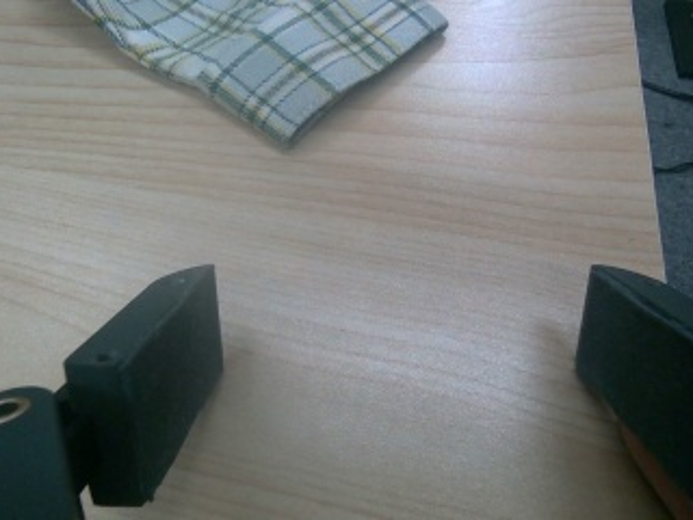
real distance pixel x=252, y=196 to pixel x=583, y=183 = 4 inches.
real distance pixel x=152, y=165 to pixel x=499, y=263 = 4 inches.
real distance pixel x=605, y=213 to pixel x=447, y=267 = 2 inches.
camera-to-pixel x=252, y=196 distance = 5 inches.
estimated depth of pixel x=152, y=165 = 5 inches.
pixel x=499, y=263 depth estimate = 4 inches.
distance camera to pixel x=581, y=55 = 6 inches.
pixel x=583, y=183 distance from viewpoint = 5 inches.
